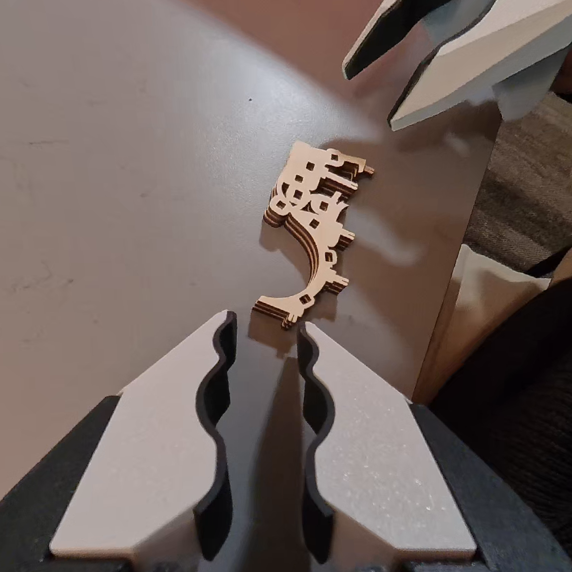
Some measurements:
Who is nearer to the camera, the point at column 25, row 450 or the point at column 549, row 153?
point at column 25, row 450
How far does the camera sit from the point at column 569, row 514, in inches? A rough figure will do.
6
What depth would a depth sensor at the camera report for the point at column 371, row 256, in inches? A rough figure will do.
7
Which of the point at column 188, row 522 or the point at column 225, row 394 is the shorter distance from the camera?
point at column 188, row 522
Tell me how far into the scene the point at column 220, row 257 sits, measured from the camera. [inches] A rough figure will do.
7
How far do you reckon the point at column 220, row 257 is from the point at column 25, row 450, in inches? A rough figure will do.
4
